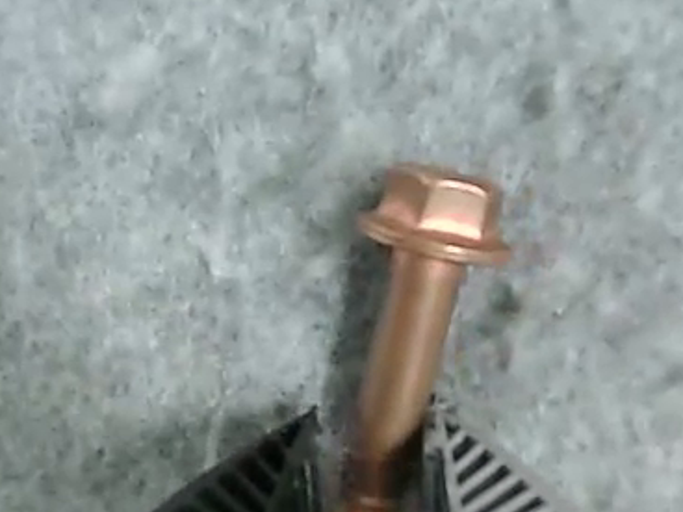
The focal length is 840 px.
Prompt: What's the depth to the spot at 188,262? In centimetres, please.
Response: around 11.5 cm

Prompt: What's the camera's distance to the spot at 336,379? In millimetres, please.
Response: around 113 mm

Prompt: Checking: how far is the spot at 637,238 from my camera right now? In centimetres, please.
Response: around 10.4 cm

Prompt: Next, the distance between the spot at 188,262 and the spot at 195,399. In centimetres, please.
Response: around 1.9 cm

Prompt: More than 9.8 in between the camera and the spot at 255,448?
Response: no

